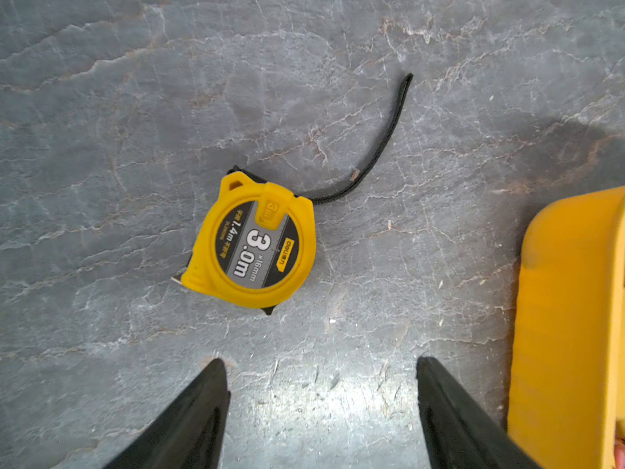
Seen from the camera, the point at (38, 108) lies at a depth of 143 millimeters.
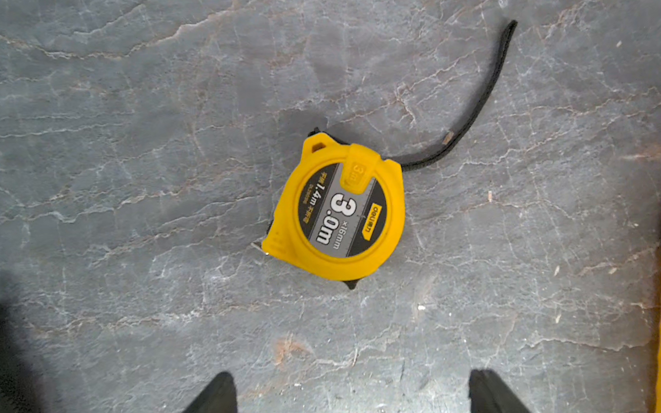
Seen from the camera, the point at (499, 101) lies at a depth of 192 millimeters.
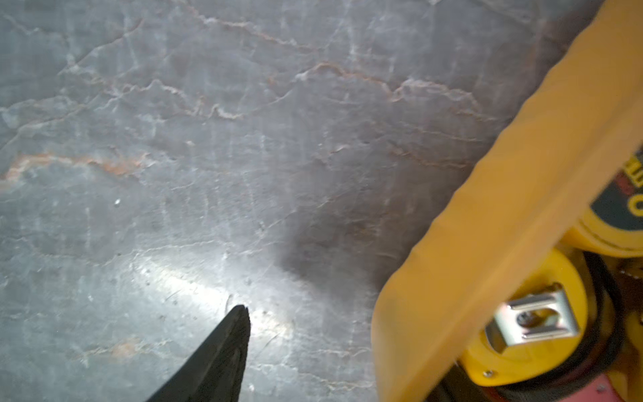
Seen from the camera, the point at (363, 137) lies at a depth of 115 millimeters.
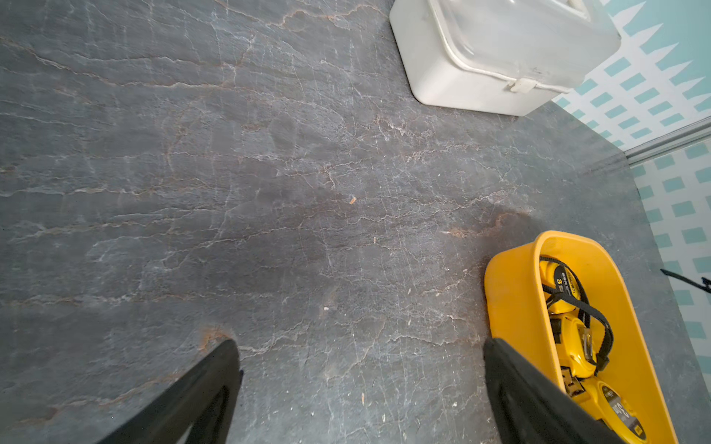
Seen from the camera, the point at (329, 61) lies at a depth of 263 millimeters.
